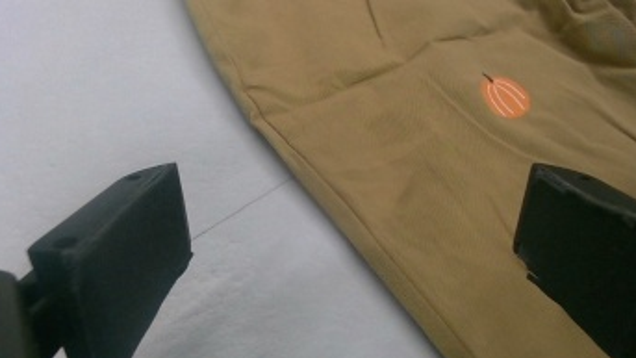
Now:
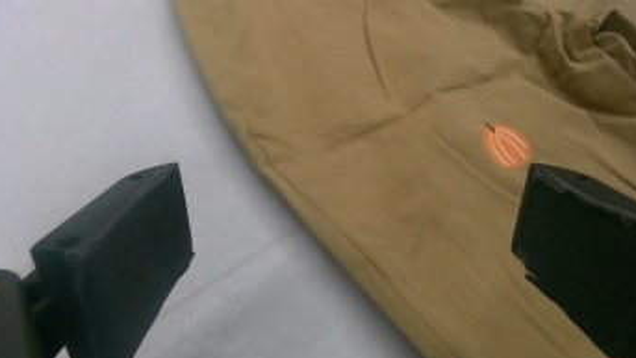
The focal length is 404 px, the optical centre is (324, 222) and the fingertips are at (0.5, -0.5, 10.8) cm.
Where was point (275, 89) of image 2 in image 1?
[269, 41]
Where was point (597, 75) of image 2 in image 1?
[601, 24]
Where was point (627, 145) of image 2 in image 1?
[629, 97]
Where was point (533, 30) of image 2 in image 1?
out of view
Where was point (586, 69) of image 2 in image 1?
[589, 19]
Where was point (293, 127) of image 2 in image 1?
[288, 76]
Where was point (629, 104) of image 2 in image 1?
[632, 54]
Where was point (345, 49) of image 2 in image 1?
[344, 3]
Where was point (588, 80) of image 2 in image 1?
[591, 31]
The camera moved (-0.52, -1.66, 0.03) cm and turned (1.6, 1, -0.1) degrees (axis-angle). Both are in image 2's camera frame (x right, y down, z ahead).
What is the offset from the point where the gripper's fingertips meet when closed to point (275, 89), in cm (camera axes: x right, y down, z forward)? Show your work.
In image 1: (269, 41)
Lens distortion: small
Corrected for the turn = (269, 41) rotated by (-1.6, -1, 0.1) degrees = (263, 54)
Parallax in y = 54 - 89 = -35 px
Pixels from centre = 54 - 222 = -168 px
Depth = (focal length * move down - pixels from centre * move ahead) / parallax = (404 * (-1.66) - (-168) * 0.03) / (-35) = (-670.64 - (-5.04)) / (-35) = -665.6 / (-35) = 19.0 cm
Right of the camera = (x - centre x) * depth / focal length = (275 - 324) * 19.0 / 404 = -2.3 cm
Down from the camera = (y - centre y) * depth / focal length = (89 - 222) * 19.0 / 404 = -6.3 cm
From the fingertips = (right, down, depth) - fingertips = (-2.3, -6.3, 19.0) - (0.5, -0.5, 10.8) = (-2.8, -5.8, 8.2) cm
Would closing now pinch that exact spot? no
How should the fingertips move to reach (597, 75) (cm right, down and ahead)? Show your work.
In image 1: (601, 24)
Lens distortion: small
Corrected for the turn = (601, 24) rotated by (-1.6, -1, 0.1) degrees = (588, 40)
Parallax in y = 40 - 75 = -35 px
Pixels from centre = 40 - 222 = -182 px
Depth = (focal length * move down - pixels from centre * move ahead) / parallax = (404 * (-1.66) - (-182) * 0.03) / (-35) = (-670.64 - (-5.46)) / (-35) = -665.18 / (-35) = 19.0 cm
Right of the camera ~ 13.0 cm
Down from the camera ~ -7.0 cm
From the fingertips = (right, down, depth) - fingertips = (13.0, -7.0, 19.0) - (0.5, -0.5, 10.8) = (12.5, -6.5, 8.2) cm
Would closing now pinch that exact spot? no
